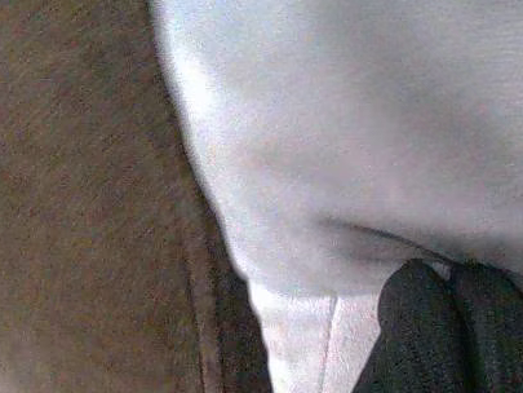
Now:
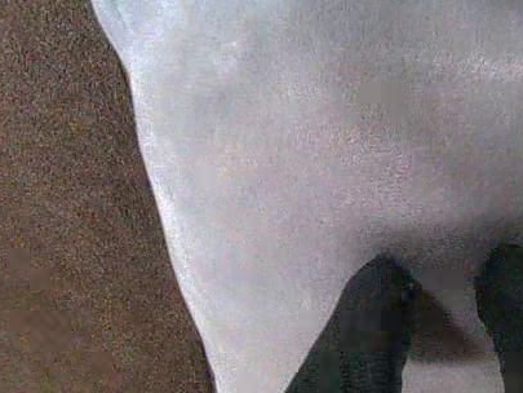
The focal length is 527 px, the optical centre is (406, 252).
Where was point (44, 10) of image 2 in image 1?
out of view
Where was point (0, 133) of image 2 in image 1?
out of view
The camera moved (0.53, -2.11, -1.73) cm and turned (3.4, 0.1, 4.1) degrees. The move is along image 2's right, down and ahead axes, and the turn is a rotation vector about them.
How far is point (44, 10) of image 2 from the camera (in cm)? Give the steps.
Match in image 1: out of view, so can't triangulate
Estimated depth: about 12.3 cm
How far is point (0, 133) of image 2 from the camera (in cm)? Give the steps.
Match in image 1: out of view, so can't triangulate
Estimated depth: about 13.5 cm
